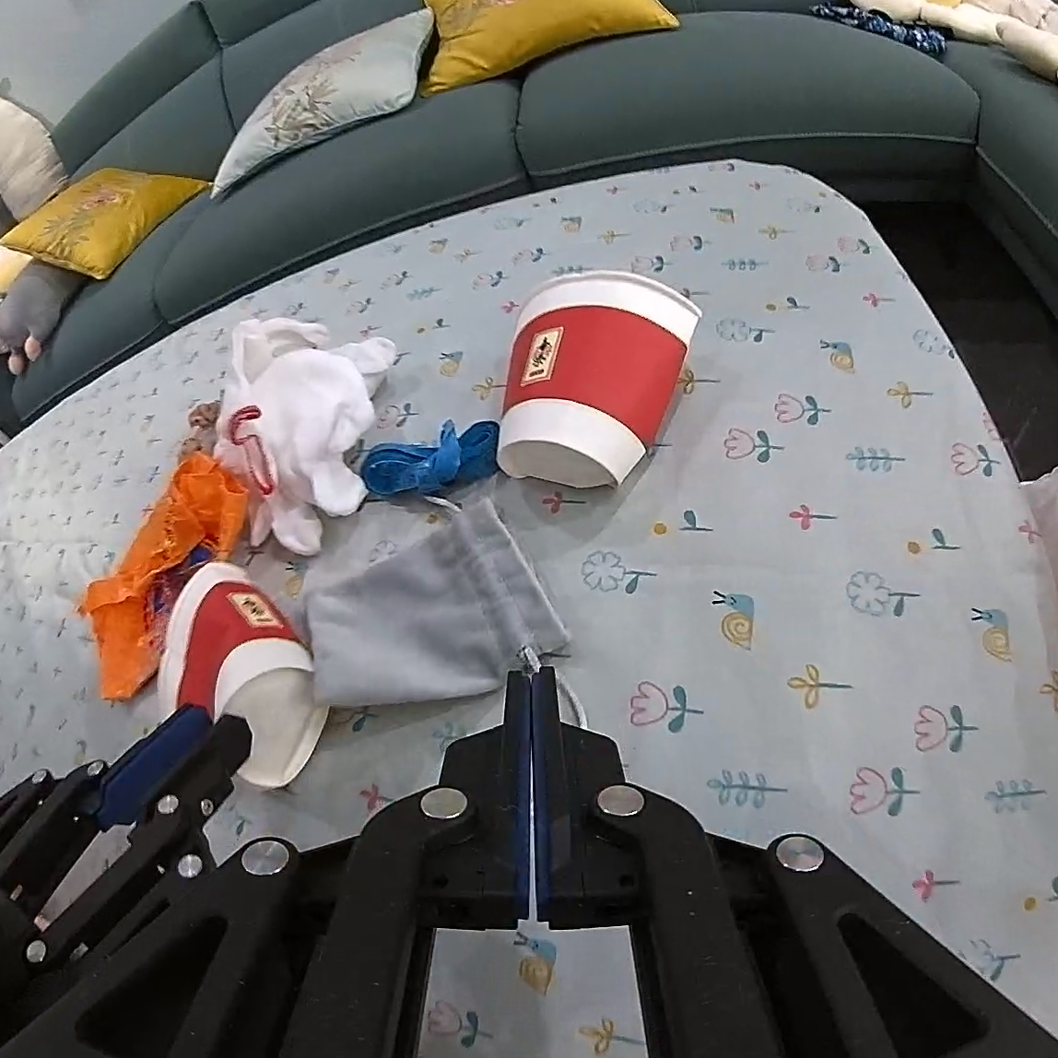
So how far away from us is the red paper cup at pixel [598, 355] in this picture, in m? 0.210 metres.
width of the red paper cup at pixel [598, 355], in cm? 6.8 centimetres.
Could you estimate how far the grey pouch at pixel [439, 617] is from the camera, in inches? 8.4 inches.
